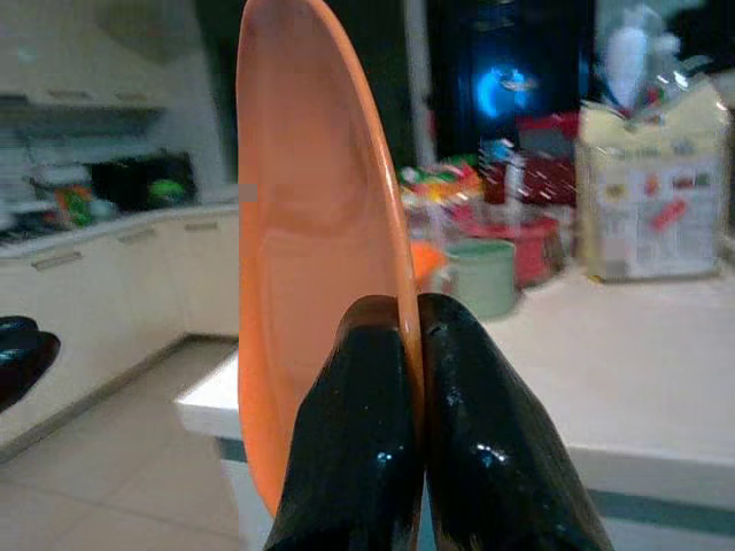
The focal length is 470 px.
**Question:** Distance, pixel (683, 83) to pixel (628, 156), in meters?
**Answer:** 0.125 m

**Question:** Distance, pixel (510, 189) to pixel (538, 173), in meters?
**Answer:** 0.045 m

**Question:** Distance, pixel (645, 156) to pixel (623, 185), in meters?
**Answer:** 0.040 m

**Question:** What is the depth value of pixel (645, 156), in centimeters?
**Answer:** 55.0 cm

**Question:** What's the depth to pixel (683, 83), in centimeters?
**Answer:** 57.4 cm

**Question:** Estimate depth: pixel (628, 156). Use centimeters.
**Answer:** 55.6 cm

